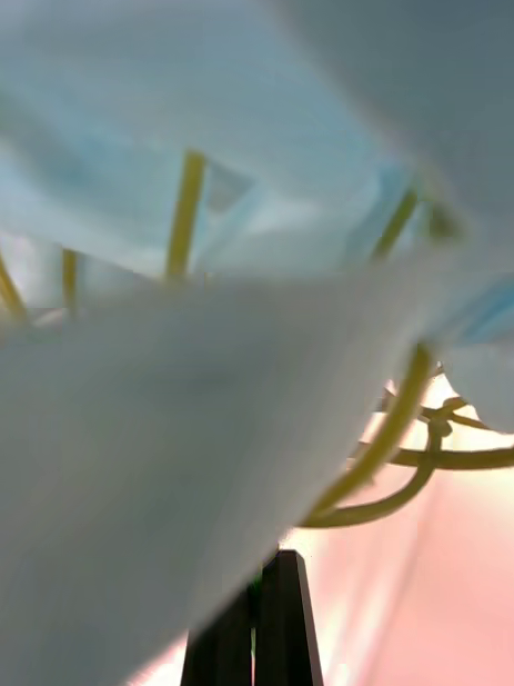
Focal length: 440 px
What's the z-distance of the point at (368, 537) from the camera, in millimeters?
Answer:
The depth is 286 millimeters.
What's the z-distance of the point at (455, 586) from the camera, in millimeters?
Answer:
The depth is 281 millimeters.
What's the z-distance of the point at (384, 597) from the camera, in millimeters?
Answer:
The depth is 286 millimeters.
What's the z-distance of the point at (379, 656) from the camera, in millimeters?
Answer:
The depth is 285 millimeters.
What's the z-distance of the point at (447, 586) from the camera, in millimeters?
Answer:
The depth is 282 millimeters.
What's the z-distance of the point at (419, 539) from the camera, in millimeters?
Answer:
The depth is 288 millimeters.
